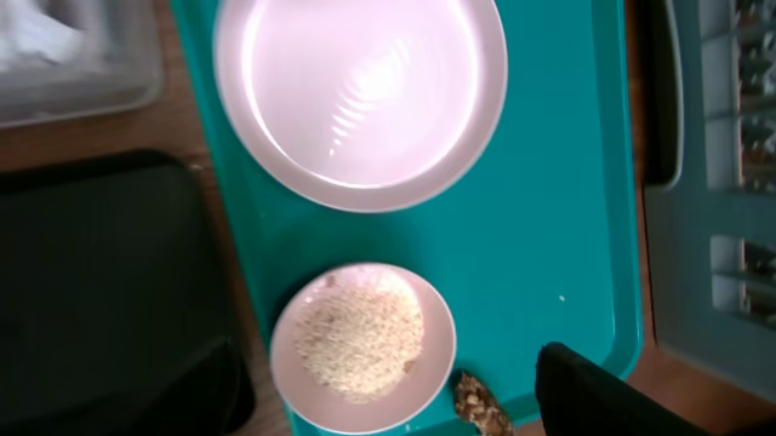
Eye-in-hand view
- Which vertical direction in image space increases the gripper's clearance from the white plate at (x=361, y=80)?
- Down
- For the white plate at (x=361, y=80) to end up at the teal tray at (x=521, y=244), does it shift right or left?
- Right
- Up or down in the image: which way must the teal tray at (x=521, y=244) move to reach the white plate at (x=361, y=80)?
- Up
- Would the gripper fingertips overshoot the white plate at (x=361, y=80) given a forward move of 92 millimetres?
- No
